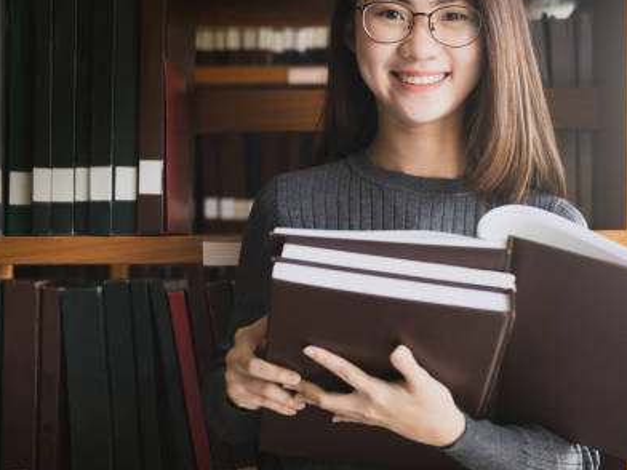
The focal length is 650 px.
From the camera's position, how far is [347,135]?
1.07 meters

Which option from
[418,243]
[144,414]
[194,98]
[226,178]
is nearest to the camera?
[418,243]

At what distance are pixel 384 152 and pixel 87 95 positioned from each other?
504 mm

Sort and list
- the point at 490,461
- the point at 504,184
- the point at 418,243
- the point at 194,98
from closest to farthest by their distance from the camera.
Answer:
the point at 418,243, the point at 490,461, the point at 504,184, the point at 194,98

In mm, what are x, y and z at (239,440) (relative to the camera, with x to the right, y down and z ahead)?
(-106, 293, 938)

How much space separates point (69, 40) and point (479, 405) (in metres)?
0.85

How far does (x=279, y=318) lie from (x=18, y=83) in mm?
714

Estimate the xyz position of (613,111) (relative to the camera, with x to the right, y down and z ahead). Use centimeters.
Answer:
(50, -21, 107)

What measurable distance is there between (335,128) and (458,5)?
0.29 metres

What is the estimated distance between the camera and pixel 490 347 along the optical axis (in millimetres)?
646

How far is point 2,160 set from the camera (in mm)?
1075

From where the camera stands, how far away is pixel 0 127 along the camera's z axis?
107 cm

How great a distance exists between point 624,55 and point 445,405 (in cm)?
67

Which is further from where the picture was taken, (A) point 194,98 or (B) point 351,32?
(A) point 194,98

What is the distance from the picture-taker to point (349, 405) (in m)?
0.70

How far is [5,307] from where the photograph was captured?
1.11 meters

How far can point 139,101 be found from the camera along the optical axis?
1073 millimetres

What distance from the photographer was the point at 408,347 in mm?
665

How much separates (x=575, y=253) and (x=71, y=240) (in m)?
0.78

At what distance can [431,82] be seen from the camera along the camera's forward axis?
0.89 metres

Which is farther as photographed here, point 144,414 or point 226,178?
point 226,178

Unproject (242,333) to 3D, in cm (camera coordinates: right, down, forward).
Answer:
(-9, 12, 81)

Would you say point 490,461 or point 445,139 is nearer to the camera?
point 490,461
